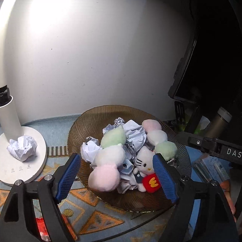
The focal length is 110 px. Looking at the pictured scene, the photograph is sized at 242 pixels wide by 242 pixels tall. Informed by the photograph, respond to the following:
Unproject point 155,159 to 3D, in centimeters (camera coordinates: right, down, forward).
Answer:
(3.5, 3.8, 10.8)

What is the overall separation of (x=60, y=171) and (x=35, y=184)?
25mm

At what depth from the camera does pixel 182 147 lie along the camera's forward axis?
25.9 centimetres

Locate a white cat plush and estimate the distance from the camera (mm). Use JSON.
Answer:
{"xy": [143, 162], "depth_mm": 204}

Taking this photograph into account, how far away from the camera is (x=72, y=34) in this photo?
17.0 centimetres

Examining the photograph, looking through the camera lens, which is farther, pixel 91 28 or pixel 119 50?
pixel 119 50

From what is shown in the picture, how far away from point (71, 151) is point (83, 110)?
15.4 centimetres

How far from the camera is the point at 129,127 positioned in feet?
0.75

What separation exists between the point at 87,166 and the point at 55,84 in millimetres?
196

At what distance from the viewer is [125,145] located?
8.56 inches

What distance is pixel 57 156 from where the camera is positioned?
0.706 feet

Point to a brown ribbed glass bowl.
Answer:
[98,115]

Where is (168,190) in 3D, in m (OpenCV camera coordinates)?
(0.038, 0.053, 0.072)

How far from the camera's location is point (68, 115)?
0.29 metres

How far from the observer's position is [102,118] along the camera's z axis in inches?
11.55

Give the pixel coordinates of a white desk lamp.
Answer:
(3, 115)

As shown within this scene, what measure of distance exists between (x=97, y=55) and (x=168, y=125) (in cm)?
37.7

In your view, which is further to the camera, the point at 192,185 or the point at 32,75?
the point at 32,75

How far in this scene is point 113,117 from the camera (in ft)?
1.03

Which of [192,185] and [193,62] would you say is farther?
[193,62]

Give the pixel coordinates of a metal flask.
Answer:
(219, 123)
